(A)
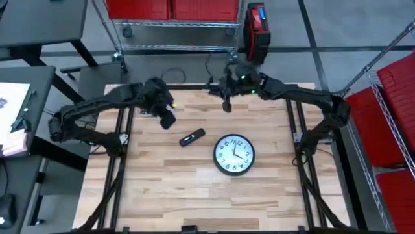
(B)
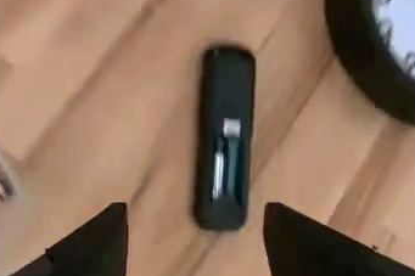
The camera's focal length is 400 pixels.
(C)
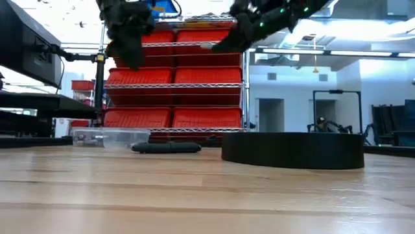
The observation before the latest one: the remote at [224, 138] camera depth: 31cm
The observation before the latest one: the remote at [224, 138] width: 4cm
